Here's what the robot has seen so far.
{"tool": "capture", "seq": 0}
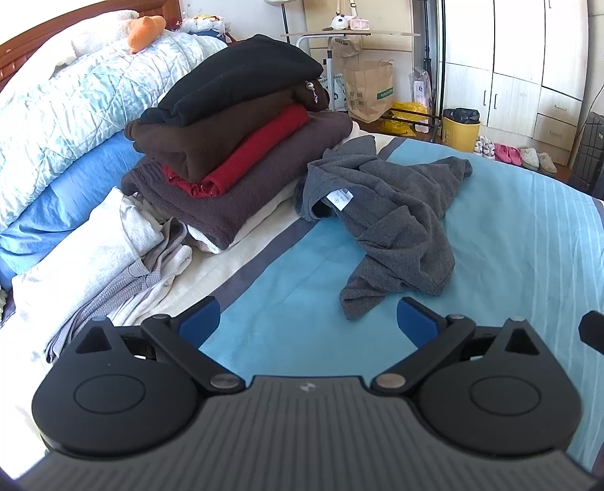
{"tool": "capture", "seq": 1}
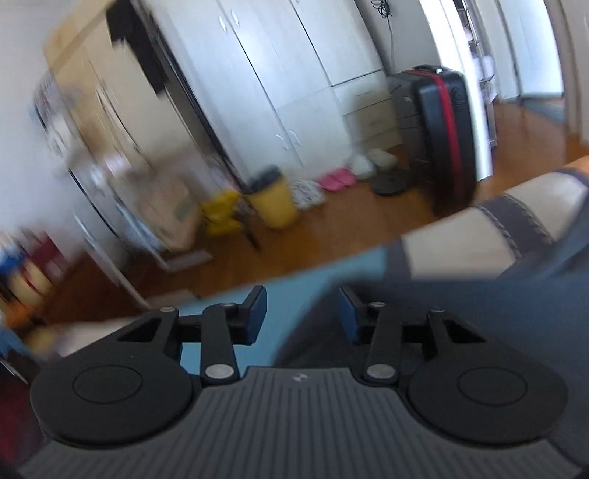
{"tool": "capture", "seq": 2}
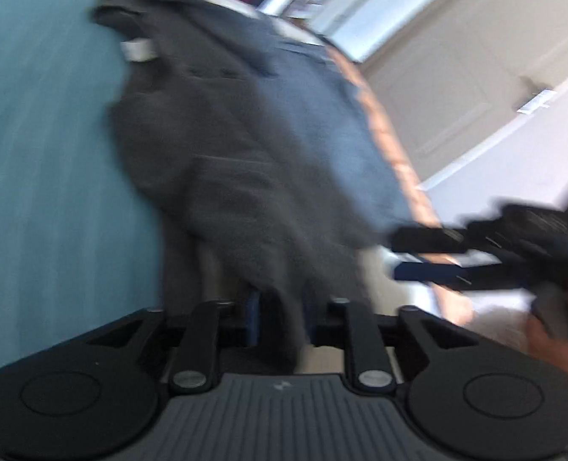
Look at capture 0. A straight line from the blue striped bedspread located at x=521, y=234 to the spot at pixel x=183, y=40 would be 75.2 cm long.
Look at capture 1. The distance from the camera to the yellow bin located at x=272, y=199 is 128.0 cm.
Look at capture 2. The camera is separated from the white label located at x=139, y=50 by 24.1 cm.
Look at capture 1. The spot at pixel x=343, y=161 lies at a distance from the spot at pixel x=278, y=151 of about 39.0 cm.
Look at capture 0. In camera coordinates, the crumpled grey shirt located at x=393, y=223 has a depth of 29.1 cm.
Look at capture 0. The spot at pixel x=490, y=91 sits 127.4 cm from the camera.
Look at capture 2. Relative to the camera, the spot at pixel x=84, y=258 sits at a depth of 15.6 cm.
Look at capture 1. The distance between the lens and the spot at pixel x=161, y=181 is 142.4 cm.
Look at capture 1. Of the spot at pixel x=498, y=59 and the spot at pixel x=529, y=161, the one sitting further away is the spot at pixel x=498, y=59.
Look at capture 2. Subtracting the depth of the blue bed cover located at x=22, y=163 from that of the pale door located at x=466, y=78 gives 118.2 cm.
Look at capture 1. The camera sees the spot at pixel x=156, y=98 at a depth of 134.5 cm.
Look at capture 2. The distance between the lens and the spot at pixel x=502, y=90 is 120.4 cm.
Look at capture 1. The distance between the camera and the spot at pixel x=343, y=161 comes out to 158.1 cm.
